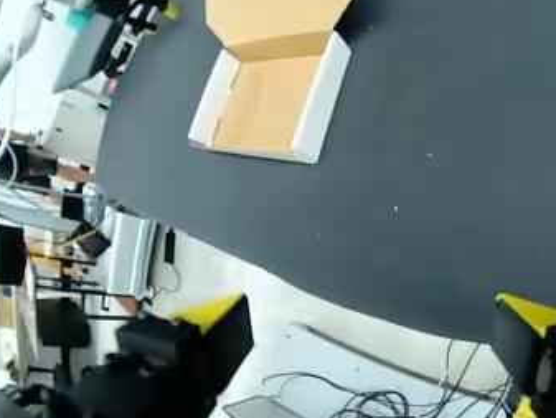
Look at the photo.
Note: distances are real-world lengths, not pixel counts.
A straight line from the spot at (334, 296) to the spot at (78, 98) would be 296.4 cm long.
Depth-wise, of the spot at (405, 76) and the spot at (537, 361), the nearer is the spot at (537, 361).
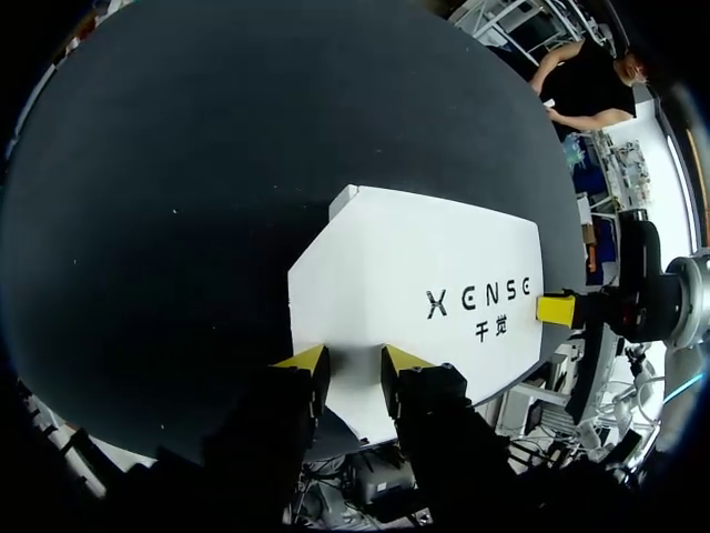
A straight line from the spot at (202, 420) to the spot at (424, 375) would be 14.3 cm long.
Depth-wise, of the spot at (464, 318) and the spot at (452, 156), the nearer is the spot at (464, 318).
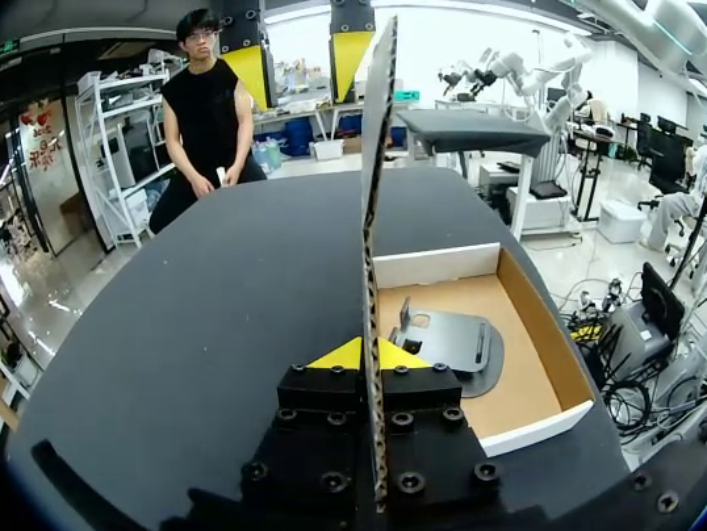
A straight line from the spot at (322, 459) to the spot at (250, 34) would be 16.6 cm long.
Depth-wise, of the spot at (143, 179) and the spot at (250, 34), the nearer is the spot at (250, 34).
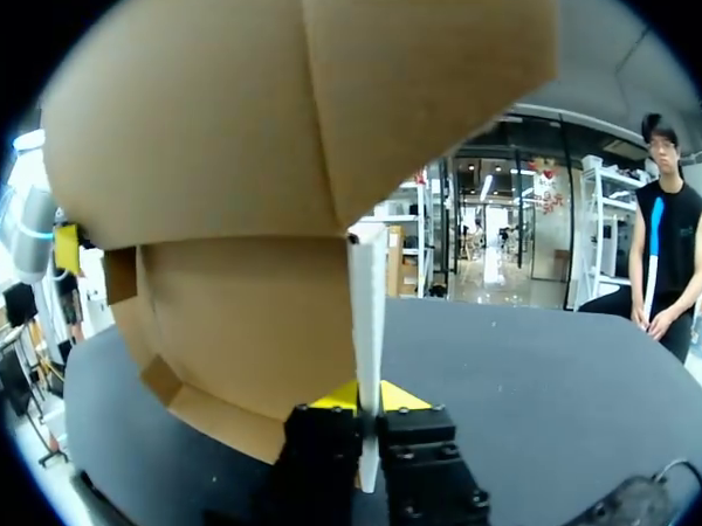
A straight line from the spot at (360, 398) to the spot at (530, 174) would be 357.6 cm long.
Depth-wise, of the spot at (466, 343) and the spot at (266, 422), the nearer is the spot at (266, 422).
